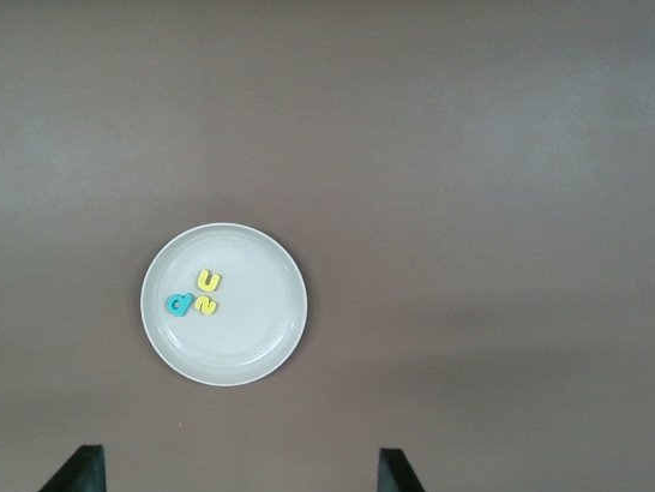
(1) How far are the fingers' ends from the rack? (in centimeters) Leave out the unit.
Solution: Not in the image
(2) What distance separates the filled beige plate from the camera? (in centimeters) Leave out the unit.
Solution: 58.2
